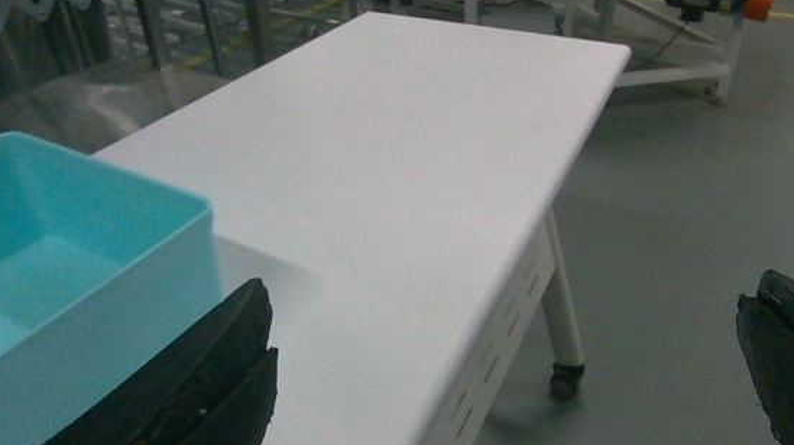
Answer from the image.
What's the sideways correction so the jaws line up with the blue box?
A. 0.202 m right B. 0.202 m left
B.

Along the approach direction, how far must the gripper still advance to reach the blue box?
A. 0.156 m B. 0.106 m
A.

